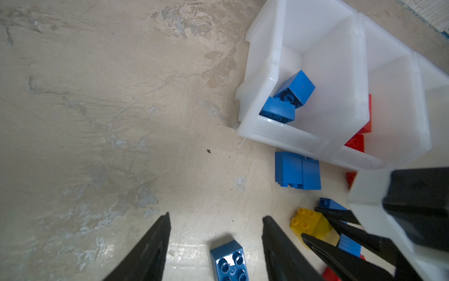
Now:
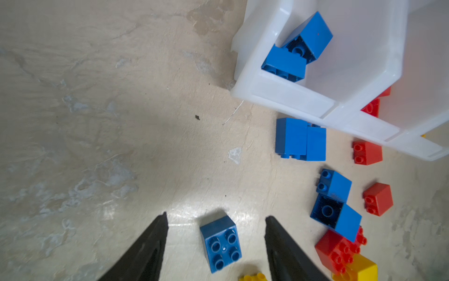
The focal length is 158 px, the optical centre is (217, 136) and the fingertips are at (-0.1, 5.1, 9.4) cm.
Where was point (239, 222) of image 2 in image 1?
[246, 247]
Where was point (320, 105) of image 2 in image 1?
[309, 141]
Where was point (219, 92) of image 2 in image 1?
[226, 131]
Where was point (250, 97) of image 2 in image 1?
[251, 136]
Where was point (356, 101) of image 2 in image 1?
[338, 138]
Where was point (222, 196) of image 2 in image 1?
[230, 221]
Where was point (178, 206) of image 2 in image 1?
[191, 229]
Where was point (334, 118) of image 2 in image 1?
[323, 151]
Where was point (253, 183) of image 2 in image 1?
[257, 210]
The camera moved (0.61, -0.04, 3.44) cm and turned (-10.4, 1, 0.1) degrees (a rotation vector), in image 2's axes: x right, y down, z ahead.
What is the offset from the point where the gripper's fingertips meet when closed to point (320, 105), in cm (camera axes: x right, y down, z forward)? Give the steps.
Same point in image 1: (309, 141)
Lens distortion: small
Without the rotation = (309, 141) rotated by (10.4, -1, -0.1) degrees = (306, 112)
Parallax in x = 306 - 320 = -14 px
Pixels from centre = 306 - 217 = 89 px
Depth = (focal length * move right - pixels from centre * move ahead) / parallax = (158 * 0.61 - 89 * 3.44) / (-14) = (96.38 - 306.16) / (-14) = -209.78 / (-14) = 15.0 cm
Right of the camera = (x - centre x) * depth / focal length = (320 - 217) * 15.0 / 158 = 9.8 cm
Down from the camera = (y - centre y) * depth / focal length = (105 - 136) * 15.0 / 158 = -2.9 cm
Offset = (right, down, depth) - fingertips = (9.8, -2.9, 15.0) - (-0.1, 5.1, 9.4) = (9.9, -8.0, 5.6) cm
Is that point where the fingertips would close? no
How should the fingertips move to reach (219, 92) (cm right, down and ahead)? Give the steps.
Same point in image 1: (226, 131)
Lens distortion: small, but non-square pixels can throw off triangulation
Estimated depth ≈ 16.5 cm
Right of the camera ≈ 0.2 cm
Down from the camera ≈ -4.3 cm
Offset = (right, down, depth) - fingertips = (0.2, -4.3, 16.5) - (-0.1, 5.1, 9.4) = (0.3, -9.4, 7.1) cm
Is that point where the fingertips would close? no
